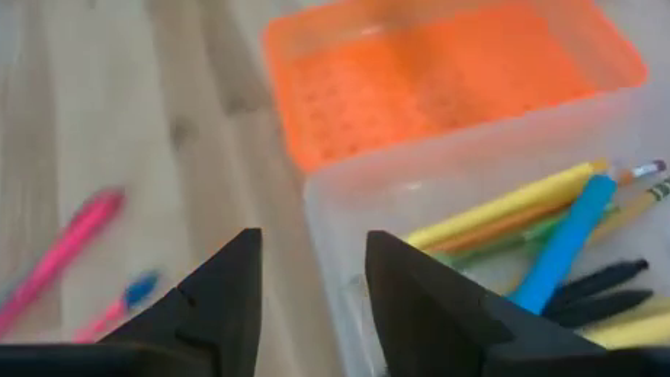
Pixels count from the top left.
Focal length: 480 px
**Sweeping a sheet leftward across the whole view, which ends up covered first: the dark pencil seen at x=596, y=309 or the pink pen seen at x=102, y=207?**
the dark pencil

**Moving the pink pen seen at x=102, y=207 only sideways to close the gap with the blue pen seen at x=548, y=272, does it go left or right?**
right

**If y increases upward from the bottom of the image, is the y of the dark pencil seen at x=596, y=309 minus the y of the pink pen seen at x=102, y=207 negative or positive?**
negative

